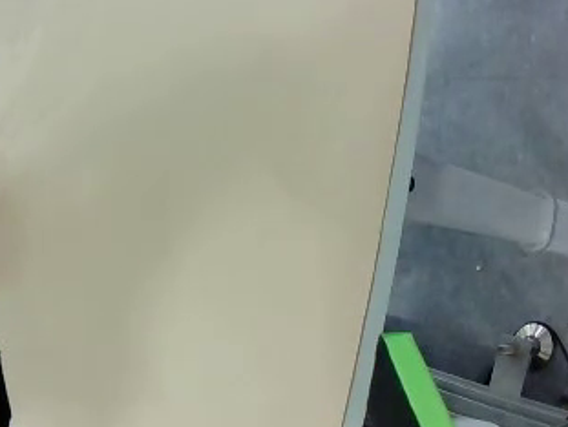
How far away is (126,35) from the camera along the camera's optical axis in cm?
46.1

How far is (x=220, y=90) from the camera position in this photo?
37.7 centimetres

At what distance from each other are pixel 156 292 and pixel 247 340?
0.086 meters

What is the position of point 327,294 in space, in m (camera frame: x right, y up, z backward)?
(0.021, -0.038, -0.305)

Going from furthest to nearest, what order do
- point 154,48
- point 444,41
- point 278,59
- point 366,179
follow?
point 444,41 > point 154,48 > point 278,59 > point 366,179

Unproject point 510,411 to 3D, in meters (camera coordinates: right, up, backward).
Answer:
(0.347, -0.299, -0.936)

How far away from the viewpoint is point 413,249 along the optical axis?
1.298 metres

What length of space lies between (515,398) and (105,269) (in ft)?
2.522

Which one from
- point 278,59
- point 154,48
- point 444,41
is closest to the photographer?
point 278,59

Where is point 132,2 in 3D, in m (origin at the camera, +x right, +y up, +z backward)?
(-0.110, 0.156, -0.461)

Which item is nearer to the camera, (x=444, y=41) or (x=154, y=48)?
(x=154, y=48)

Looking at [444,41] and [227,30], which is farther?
[444,41]

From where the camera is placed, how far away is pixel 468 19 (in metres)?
1.254

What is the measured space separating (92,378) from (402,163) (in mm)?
275

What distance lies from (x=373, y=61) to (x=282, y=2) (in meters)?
0.076

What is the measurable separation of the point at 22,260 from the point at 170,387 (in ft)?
0.780

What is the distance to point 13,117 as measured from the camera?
60.0cm

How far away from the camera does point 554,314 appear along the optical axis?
107.3 centimetres

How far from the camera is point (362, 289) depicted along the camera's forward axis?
0.291 m

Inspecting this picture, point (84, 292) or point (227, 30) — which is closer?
point (227, 30)

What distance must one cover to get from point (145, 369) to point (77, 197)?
15.5 cm

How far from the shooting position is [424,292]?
1267mm

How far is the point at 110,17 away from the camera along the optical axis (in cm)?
48.2
